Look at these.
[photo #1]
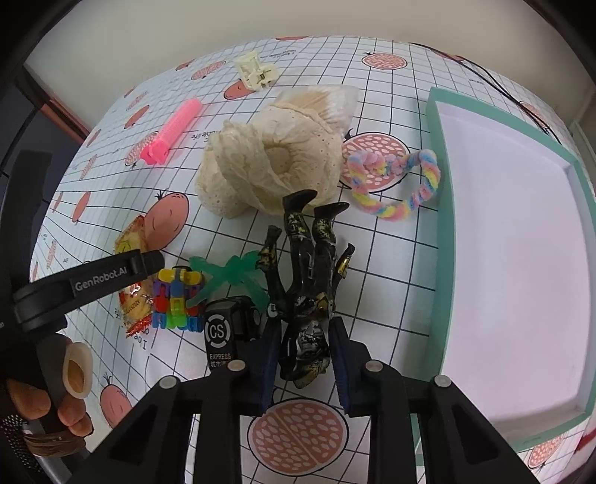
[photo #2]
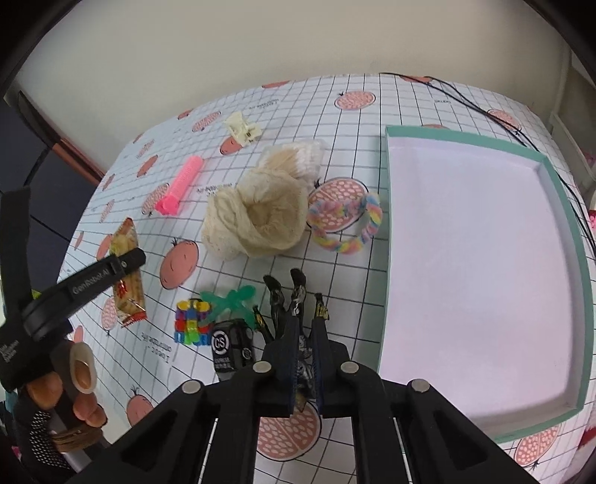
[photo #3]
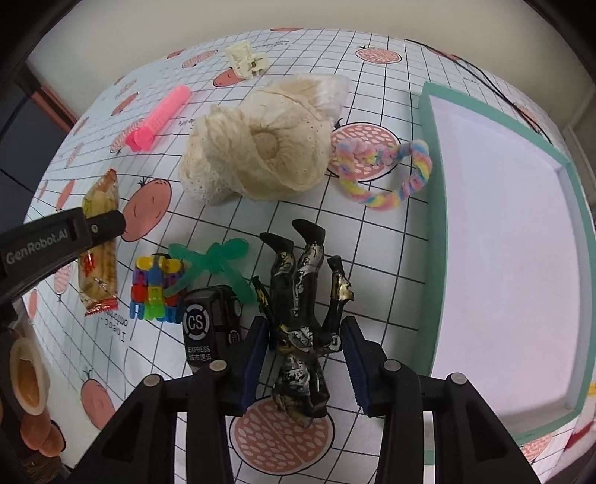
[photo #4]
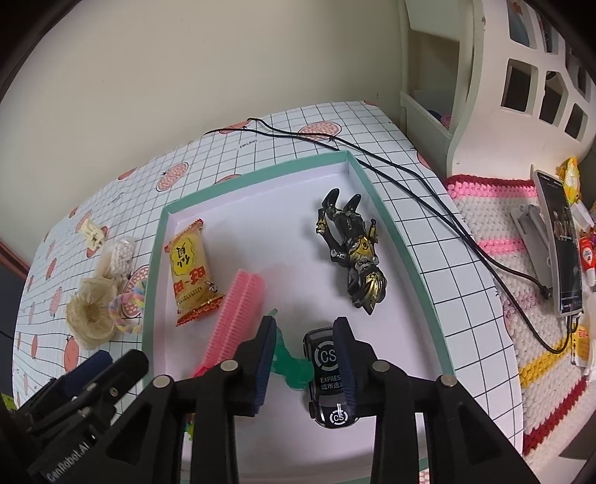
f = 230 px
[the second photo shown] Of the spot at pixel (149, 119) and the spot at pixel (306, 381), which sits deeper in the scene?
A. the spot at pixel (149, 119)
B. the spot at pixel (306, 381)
A.
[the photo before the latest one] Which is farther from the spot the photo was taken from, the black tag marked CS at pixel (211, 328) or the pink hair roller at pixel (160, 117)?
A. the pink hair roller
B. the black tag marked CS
A.
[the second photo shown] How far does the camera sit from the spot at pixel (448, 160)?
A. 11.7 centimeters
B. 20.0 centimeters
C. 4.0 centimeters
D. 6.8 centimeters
B.
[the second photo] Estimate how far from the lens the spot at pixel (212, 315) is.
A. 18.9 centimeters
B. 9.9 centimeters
A.
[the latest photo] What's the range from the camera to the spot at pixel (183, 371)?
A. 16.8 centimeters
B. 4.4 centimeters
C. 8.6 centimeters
A.
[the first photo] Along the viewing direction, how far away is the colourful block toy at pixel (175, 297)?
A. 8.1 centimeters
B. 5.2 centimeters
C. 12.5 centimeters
C.
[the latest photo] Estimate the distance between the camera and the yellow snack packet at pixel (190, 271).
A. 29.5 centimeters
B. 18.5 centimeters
B.
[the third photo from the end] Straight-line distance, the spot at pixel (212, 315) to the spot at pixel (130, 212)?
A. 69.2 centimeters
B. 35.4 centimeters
B.
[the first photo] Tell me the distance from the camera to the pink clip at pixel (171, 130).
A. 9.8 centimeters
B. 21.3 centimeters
B.
